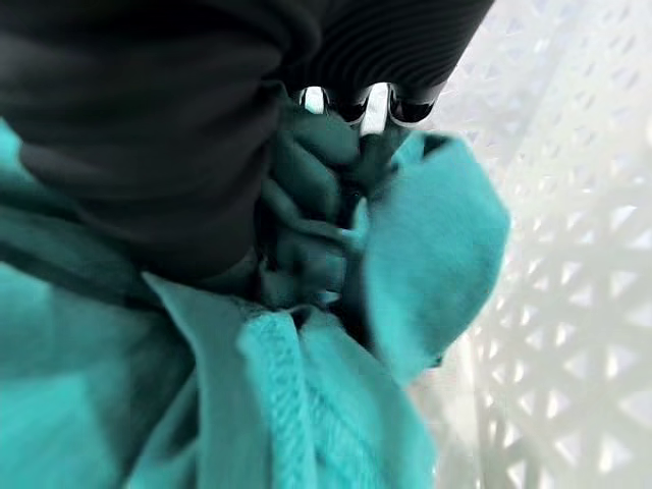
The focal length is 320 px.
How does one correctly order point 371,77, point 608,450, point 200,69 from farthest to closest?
point 608,450 → point 371,77 → point 200,69

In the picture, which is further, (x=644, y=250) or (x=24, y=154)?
(x=644, y=250)

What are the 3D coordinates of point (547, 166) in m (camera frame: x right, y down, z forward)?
(0.124, -0.048, 0.167)

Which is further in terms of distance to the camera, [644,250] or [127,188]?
[644,250]

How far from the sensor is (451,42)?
71 mm

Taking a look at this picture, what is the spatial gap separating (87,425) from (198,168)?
5.4cm

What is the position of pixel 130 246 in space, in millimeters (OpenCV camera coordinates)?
(-43, -3, 76)

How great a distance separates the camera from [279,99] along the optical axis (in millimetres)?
74

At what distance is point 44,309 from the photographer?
66mm

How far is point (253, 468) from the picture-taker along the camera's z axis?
6.5 cm

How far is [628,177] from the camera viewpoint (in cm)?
12.2

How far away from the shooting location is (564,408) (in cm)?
12.2

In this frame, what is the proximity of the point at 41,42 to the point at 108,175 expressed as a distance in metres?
0.023

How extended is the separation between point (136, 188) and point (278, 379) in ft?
0.159

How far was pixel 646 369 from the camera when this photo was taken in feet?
0.315

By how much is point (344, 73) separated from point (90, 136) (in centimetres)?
5.4

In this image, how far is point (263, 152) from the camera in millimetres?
70
